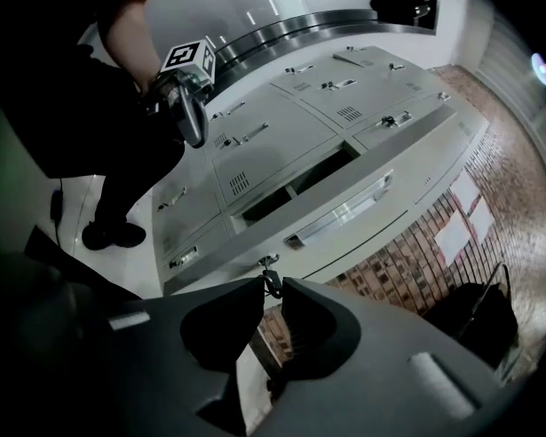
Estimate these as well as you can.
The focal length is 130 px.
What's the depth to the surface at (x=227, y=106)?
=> 0.613m
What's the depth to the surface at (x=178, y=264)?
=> 0.446m
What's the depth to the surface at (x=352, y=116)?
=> 0.362m
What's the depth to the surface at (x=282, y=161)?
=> 0.408m
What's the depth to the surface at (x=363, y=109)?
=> 0.353m
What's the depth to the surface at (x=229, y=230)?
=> 0.412m
